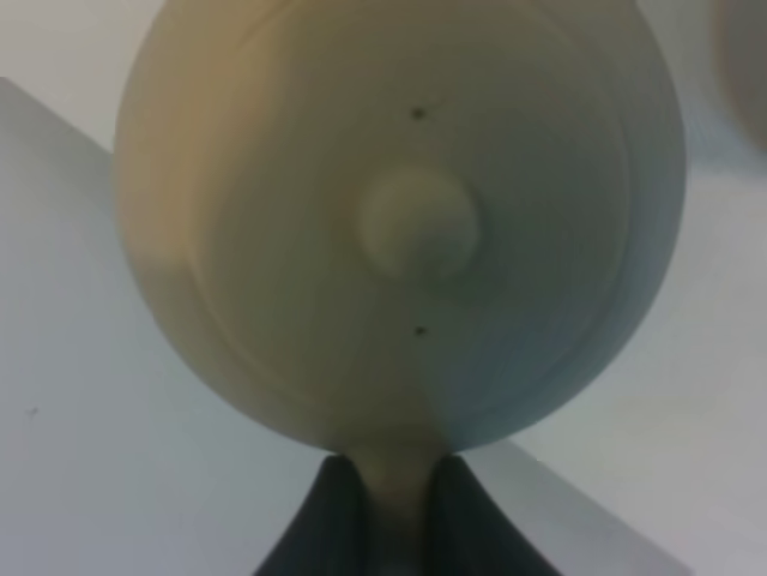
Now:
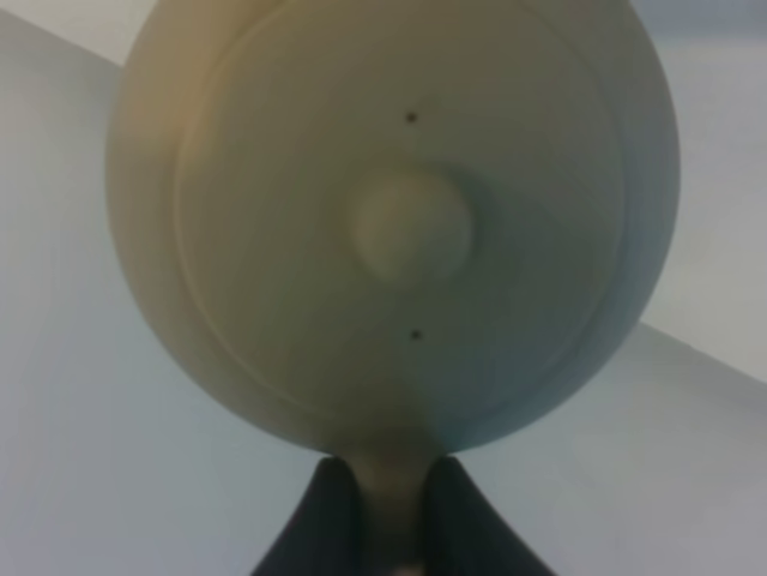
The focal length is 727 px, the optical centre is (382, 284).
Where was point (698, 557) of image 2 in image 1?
out of view
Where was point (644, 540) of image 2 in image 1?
out of view
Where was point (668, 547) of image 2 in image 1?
out of view
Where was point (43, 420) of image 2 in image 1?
out of view
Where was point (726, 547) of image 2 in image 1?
out of view
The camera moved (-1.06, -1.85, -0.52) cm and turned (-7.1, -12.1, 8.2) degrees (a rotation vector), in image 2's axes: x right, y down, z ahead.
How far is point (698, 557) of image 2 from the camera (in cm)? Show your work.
In image 1: out of view, so can't triangulate
Depth ≈ 34.9 cm
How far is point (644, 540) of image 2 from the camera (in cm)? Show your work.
In image 1: out of view, so can't triangulate
Depth ≈ 34.7 cm
